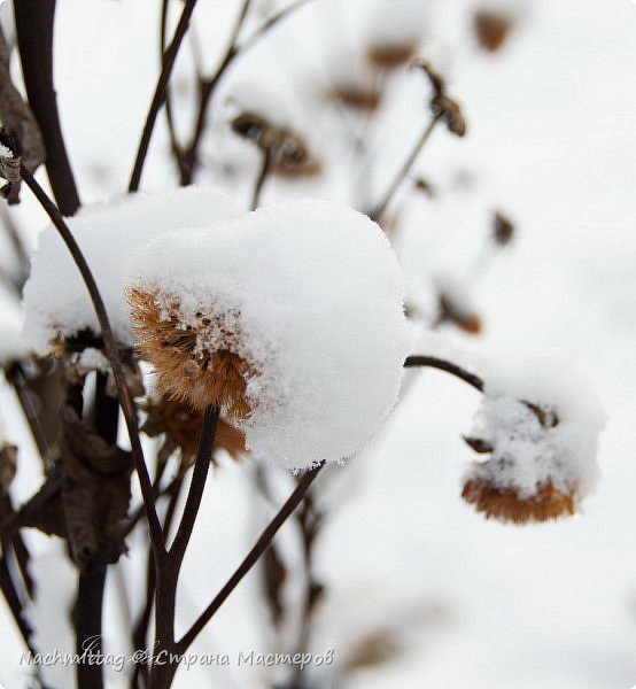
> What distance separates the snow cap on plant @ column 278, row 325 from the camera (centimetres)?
Approx. 16.5 centimetres
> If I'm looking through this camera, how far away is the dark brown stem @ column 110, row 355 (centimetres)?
Approx. 18.0 centimetres
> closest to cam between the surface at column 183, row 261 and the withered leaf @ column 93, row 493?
The surface at column 183, row 261
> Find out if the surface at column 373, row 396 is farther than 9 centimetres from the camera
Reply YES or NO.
YES
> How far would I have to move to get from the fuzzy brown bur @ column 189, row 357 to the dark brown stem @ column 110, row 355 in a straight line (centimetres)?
Approx. 1.9 centimetres
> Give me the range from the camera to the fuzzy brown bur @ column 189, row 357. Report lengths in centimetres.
Approx. 16.8 centimetres
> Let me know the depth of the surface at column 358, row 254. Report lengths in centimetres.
Approx. 17.1 centimetres
